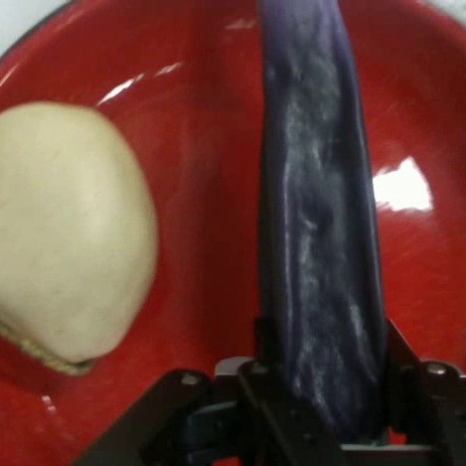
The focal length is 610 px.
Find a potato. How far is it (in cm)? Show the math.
Position in the image: (50, 231)
Endpoints: (4, 112), (103, 354)
Size in pixels = sqrt((103 - 4)**2 + (354 - 112)**2) = 261 px
Physical size ~ 8.6 cm
Distance = focal length * physical size / size in pixels = 610 * 8.6 / 261 = 20.1 cm
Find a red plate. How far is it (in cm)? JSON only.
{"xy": [191, 111], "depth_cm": 25.4}
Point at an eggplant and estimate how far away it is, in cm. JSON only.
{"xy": [322, 231], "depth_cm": 16.0}
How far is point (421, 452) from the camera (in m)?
0.109
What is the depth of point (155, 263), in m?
0.216
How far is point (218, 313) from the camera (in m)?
0.246
